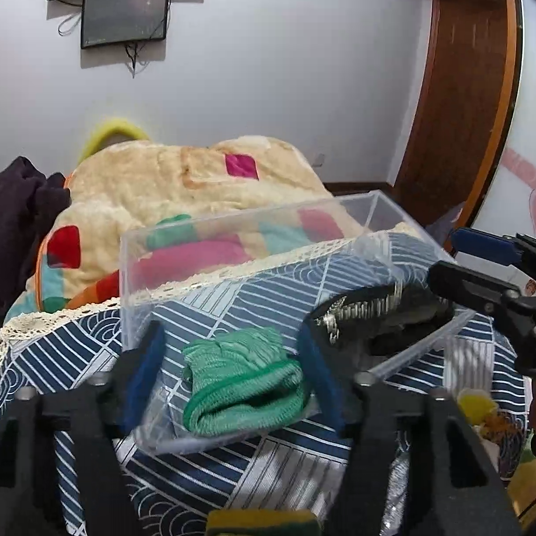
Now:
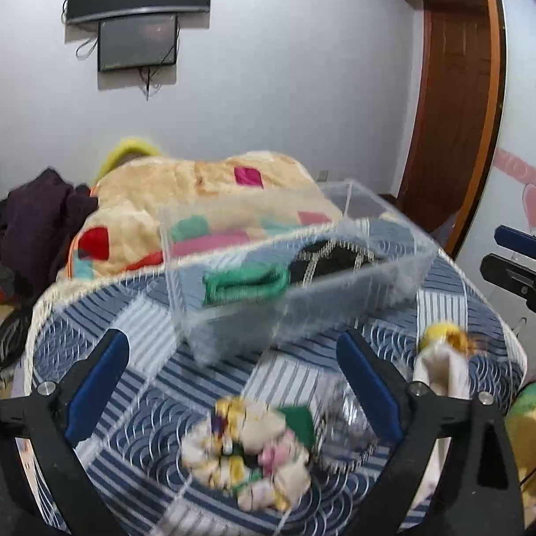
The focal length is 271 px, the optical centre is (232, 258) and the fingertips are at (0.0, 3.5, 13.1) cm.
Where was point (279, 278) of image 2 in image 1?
[295, 392]
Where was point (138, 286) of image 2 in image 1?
[104, 326]
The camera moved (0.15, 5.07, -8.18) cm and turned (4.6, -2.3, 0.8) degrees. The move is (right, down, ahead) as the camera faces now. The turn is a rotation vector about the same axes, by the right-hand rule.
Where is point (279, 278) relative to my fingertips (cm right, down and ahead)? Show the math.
In image 1: (295, 392)
Lens distortion: large, but it mostly cancels out here
With the camera's turn undone = (295, 392) rotated by (-4.6, 2.3, -0.8) degrees = (312, 421)
Shift in y = 421 - 278 = 143 px
Pixels from centre = 421 - 258 = 163 px
Depth = (focal length * move down - pixels from centre * move ahead) / shift = (271 * 5.07 - 163 * (-8.18)) / 143 = (1373.97 - (-1333.34)) / 143 = 2707.31 / 143 = 18.9 cm
Right of the camera = (x - centre x) * depth / focal length = (279 - 232) * 18.9 / 271 = 3.3 cm
Down from the camera = (y - centre y) * depth / focal length = (278 - 258) * 18.9 / 271 = 1.4 cm
Offset = (right, down, depth) - fingertips = (3.3, 1.4, 18.9) - (0.0, 3.5, 13.1) = (3.3, -2.1, 5.8) cm
Between the fingers? no
